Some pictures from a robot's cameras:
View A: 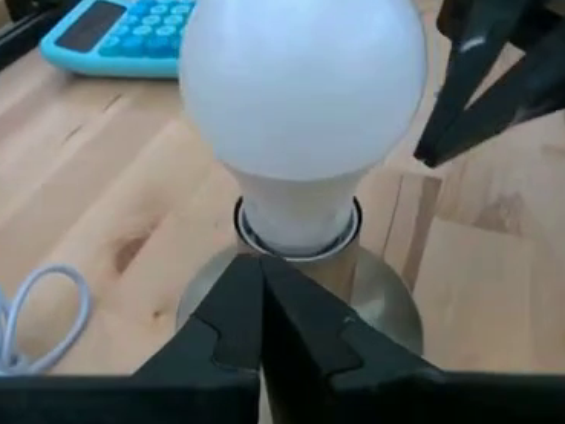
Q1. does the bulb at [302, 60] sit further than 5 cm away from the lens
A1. yes

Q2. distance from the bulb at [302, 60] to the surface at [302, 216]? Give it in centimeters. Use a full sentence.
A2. The distance from the bulb at [302, 60] to the surface at [302, 216] is 4.5 cm.

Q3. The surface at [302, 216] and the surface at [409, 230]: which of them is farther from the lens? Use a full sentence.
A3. Of the pair the surface at [302, 216] and the surface at [409, 230], the one farther out is the surface at [409, 230].

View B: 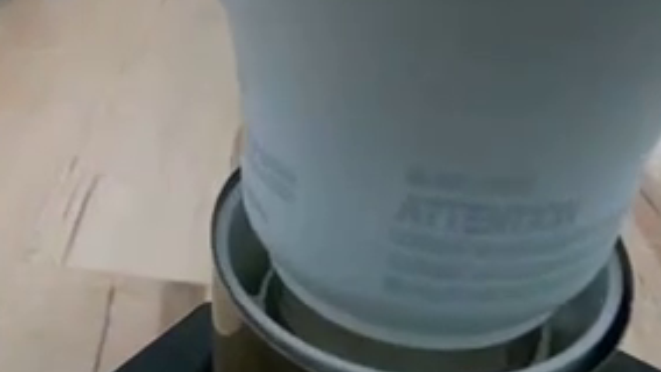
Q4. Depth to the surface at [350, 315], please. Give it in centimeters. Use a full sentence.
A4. The camera is separated from the surface at [350, 315] by 6.6 cm.

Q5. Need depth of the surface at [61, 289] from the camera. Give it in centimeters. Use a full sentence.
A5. The photo places the surface at [61, 289] at a depth of 16.3 cm.

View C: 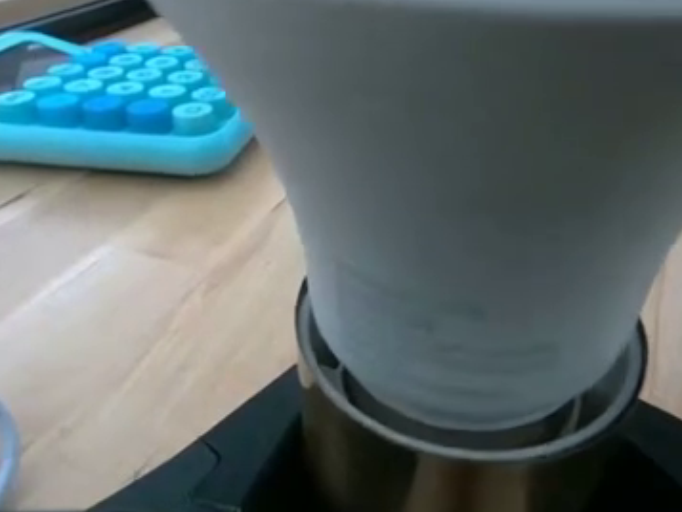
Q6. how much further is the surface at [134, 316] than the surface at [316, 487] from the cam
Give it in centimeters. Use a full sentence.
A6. The extra depth of the surface at [134, 316] over the surface at [316, 487] is 10.9 cm.

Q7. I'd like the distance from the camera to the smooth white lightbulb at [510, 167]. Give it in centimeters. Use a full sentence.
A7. Looking through the camera, the smooth white lightbulb at [510, 167] is about 4.7 cm away.

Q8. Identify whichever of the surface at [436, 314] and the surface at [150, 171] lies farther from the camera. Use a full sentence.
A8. Between the surface at [436, 314] and the surface at [150, 171], the one lying at greater depth is the surface at [150, 171].

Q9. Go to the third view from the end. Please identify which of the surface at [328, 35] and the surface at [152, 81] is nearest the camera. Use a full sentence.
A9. Out of the surface at [328, 35] and the surface at [152, 81], closest to the camera is the surface at [328, 35].

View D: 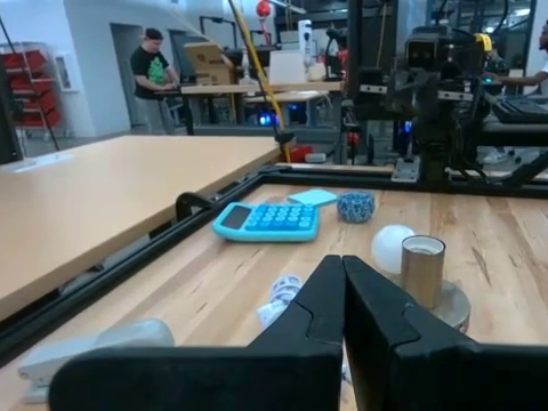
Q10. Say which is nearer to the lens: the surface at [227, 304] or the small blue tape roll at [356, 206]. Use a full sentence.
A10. Weighing the surface at [227, 304] against the small blue tape roll at [356, 206] for camera distance, the nearer is the surface at [227, 304].

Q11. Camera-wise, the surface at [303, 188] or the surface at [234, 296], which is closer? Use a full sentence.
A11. Of the surface at [303, 188] and the surface at [234, 296], the shallower in depth is the surface at [234, 296].

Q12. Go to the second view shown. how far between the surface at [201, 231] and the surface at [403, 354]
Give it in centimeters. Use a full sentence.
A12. The real-world distance between the surface at [201, 231] and the surface at [403, 354] is approximately 12.5 cm.

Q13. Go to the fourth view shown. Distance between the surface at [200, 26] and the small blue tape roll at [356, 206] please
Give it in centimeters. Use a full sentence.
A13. Measured point to point, the surface at [200, 26] and the small blue tape roll at [356, 206] are 463.1 cm apart.

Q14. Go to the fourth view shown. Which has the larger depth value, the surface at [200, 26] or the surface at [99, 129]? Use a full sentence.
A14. Of the two, the surface at [200, 26] and the surface at [99, 129], the farther is the surface at [99, 129].

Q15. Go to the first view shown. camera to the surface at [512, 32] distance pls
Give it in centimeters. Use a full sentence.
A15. In camera coordinates, the surface at [512, 32] has a depth of 18.5 cm.

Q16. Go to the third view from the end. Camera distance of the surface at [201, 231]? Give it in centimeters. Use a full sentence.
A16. The surface at [201, 231] appears at a camera distance of 18.5 cm.

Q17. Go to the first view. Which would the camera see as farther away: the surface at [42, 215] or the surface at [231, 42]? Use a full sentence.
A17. Between the surface at [42, 215] and the surface at [231, 42], the greater distance from the camera belongs to the surface at [42, 215].

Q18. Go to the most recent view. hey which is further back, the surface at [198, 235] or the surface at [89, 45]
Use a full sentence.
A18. As for the surface at [198, 235] and the surface at [89, 45], the farther away is the surface at [89, 45].

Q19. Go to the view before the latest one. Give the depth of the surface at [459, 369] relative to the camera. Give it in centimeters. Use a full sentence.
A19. From the lens, the surface at [459, 369] is about 6.4 cm away.

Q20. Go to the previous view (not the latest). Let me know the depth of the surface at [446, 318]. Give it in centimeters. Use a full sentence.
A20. Looking through the camera, the surface at [446, 318] is about 6.0 cm away.

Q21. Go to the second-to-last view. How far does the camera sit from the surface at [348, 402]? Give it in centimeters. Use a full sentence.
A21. The camera sees the surface at [348, 402] at a depth of 7.2 cm.

